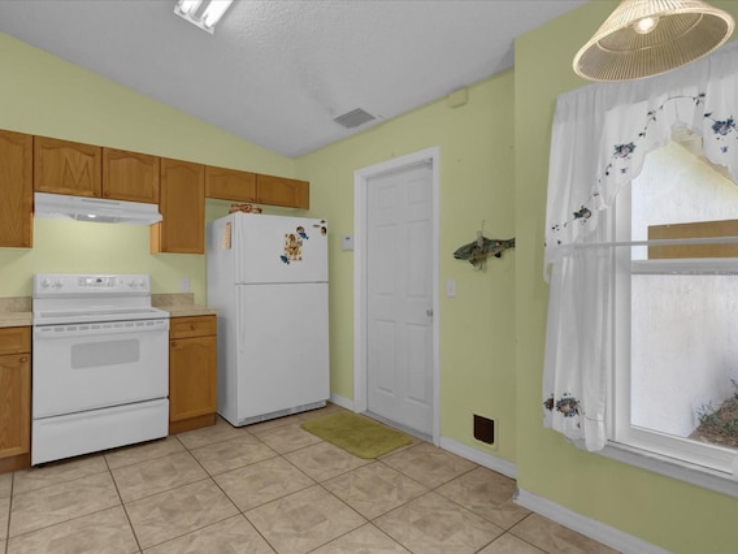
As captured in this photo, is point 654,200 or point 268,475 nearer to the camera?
point 654,200

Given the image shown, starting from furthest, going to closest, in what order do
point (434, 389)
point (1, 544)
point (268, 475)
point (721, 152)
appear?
point (434, 389)
point (268, 475)
point (1, 544)
point (721, 152)

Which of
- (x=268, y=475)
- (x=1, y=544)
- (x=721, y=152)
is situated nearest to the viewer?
(x=721, y=152)

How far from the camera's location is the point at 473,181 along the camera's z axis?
109 inches

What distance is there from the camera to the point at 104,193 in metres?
3.04

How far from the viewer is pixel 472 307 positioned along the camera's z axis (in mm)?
2784

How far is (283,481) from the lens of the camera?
247 centimetres

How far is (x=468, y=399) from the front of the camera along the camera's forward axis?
2817 mm

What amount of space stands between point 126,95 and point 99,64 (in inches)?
12.1

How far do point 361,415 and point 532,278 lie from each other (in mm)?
2053

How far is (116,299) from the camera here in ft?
10.8

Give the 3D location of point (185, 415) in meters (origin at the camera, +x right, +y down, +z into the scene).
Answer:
(-1.44, 1.08, 3.20)

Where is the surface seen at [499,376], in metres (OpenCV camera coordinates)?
(0.82, 0.62, 2.62)

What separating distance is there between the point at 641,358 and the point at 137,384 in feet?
10.2

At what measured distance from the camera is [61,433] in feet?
8.65

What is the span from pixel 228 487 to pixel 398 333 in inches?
65.3

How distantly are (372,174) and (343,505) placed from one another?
2482mm

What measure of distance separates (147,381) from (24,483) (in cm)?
85

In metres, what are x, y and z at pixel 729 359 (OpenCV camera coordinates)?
(1.45, 0.33, 1.71)

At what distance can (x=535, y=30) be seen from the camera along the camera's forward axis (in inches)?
86.2

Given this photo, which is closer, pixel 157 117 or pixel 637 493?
pixel 637 493

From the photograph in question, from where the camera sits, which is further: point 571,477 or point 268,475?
point 268,475

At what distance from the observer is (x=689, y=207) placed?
5.88 feet
